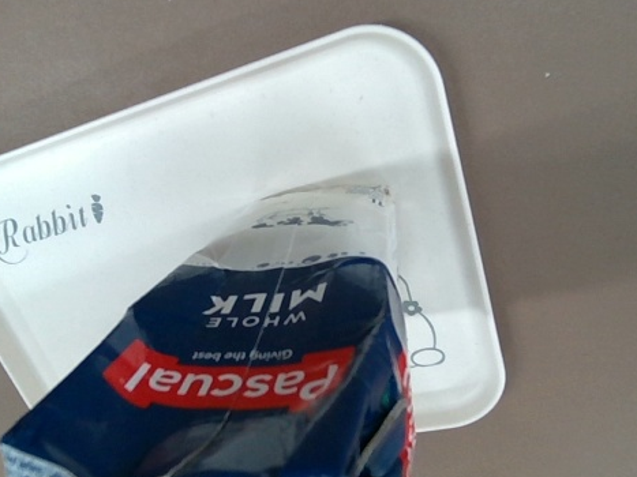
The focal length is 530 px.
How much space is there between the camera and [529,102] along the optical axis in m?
0.241

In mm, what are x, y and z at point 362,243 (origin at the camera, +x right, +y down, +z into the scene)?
(14, 2, 171)

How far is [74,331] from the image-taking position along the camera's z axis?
315 millimetres

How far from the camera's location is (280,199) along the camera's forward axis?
25.0 cm

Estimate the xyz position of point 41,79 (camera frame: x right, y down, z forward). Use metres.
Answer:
(-0.143, -0.082, 0.266)

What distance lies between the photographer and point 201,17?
24.6 cm

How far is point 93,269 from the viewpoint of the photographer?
296mm

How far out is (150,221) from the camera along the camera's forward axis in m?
0.281

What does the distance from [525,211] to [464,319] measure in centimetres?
6.3

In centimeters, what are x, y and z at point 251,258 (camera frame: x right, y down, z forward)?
(-2.1, 0.6, 16.1)

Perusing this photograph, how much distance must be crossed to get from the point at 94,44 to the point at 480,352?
25.3 centimetres

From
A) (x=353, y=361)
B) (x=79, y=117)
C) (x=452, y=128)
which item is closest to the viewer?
(x=353, y=361)

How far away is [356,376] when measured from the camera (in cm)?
10.7

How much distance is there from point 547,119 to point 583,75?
22 mm

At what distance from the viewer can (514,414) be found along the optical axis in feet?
0.993

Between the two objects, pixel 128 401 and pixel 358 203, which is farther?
pixel 358 203

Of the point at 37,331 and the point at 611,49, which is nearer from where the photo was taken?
the point at 611,49

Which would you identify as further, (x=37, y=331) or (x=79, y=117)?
(x=37, y=331)

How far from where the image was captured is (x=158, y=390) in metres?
0.106

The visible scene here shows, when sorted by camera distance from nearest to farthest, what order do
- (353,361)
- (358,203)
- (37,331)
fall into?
(353,361)
(358,203)
(37,331)

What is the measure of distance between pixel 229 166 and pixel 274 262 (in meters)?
0.120

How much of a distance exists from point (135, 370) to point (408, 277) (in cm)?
18.5

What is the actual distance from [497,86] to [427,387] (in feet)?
0.537
